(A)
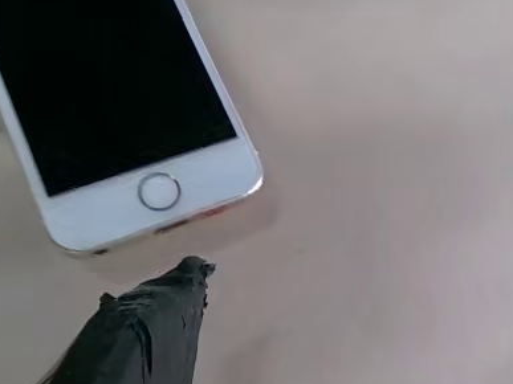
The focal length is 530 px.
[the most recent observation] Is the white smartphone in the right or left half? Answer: Left
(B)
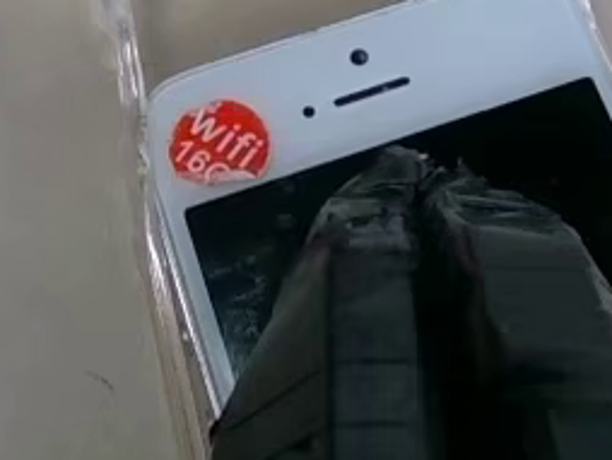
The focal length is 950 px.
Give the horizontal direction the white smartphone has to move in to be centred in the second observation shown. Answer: Left
